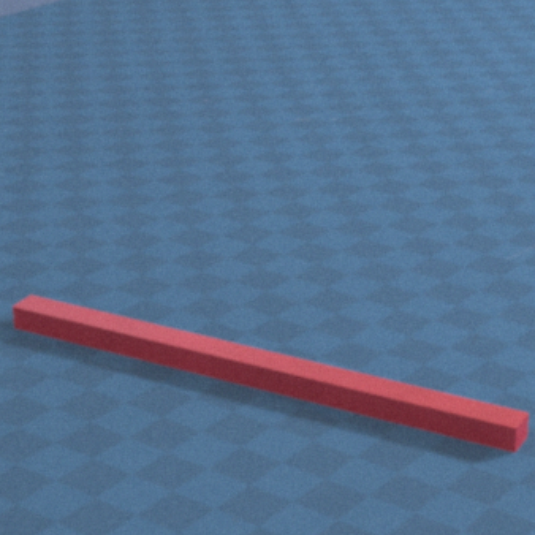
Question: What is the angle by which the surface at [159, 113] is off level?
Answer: approx. 0 deg

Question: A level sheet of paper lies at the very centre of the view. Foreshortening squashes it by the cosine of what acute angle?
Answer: approx. 66 deg

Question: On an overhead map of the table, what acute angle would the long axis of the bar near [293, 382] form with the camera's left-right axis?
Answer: approx. 29 deg

